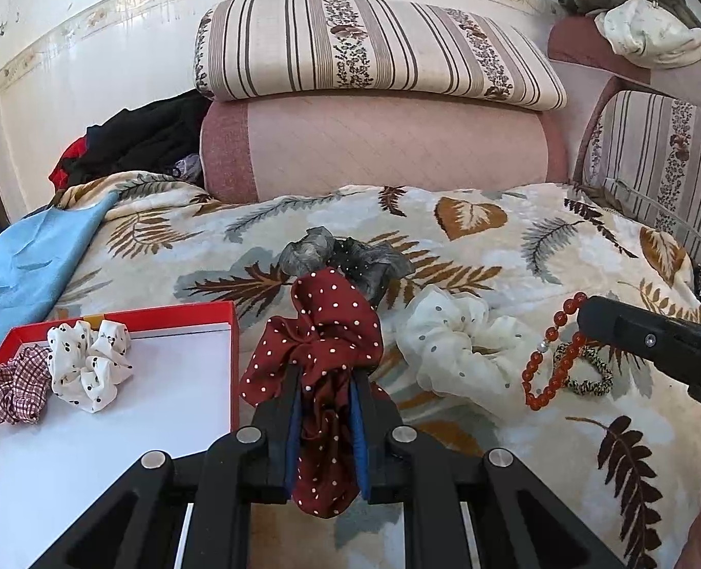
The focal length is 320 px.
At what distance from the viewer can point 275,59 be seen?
394mm

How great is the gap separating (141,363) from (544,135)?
81.2 centimetres

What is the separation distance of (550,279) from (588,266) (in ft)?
0.313

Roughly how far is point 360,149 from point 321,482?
1.711ft

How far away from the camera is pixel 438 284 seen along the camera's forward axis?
30.7cm

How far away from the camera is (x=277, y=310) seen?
0.272m

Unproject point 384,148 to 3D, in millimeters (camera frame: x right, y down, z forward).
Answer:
(64, -241, 522)

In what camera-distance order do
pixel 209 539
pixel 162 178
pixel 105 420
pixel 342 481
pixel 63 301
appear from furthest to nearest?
1. pixel 162 178
2. pixel 63 301
3. pixel 105 420
4. pixel 342 481
5. pixel 209 539

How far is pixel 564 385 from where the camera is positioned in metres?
0.204

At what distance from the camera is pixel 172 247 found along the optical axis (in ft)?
1.206

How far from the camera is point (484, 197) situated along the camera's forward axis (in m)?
0.511

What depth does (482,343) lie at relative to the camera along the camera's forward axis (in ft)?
0.694

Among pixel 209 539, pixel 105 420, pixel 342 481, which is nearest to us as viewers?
pixel 209 539

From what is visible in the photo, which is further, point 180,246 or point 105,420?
point 180,246

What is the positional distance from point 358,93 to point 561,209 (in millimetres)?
425

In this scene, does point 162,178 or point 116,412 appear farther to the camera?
point 162,178

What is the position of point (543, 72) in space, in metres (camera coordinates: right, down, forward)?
(0.432, -0.461, 0.473)

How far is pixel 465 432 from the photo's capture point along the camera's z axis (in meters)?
0.181

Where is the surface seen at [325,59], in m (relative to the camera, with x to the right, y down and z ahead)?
(-0.032, -0.358, 0.405)

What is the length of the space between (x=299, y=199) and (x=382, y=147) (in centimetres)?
17.8

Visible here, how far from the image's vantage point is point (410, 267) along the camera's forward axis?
0.259 meters

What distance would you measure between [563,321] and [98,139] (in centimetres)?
86.2

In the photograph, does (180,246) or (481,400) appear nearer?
(481,400)
